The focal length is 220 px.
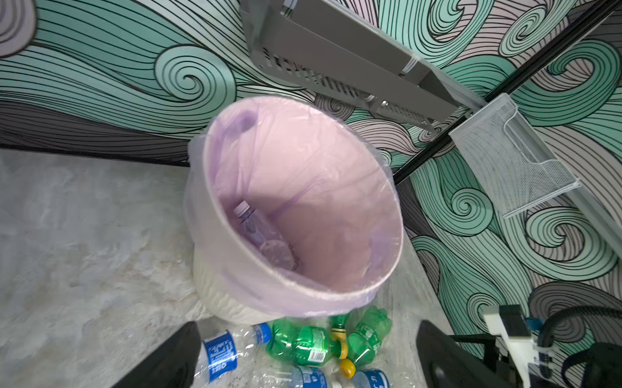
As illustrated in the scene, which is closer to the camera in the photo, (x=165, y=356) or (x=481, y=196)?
(x=165, y=356)

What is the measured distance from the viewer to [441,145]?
0.78 meters

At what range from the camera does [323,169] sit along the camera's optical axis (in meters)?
0.41

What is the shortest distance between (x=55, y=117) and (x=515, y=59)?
3.266 feet

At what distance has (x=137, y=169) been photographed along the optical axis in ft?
1.52

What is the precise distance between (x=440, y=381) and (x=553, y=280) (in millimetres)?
752

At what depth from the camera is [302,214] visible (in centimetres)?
47.9

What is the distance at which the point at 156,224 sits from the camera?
429 millimetres

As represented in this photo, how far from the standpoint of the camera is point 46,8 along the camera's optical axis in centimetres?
28.8

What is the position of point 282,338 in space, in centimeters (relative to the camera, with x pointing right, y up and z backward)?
(-5.1, -23.8, -38.7)

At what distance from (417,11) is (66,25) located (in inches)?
21.54

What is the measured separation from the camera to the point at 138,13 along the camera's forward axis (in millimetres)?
320

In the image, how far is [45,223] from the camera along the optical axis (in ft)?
1.15

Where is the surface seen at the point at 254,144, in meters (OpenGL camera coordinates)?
(-0.088, 0.071, -0.350)

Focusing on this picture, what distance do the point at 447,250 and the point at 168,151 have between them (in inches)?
33.98

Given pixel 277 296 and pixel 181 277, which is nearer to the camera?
pixel 277 296

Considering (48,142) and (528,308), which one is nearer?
(48,142)

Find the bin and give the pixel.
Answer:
(322, 189)
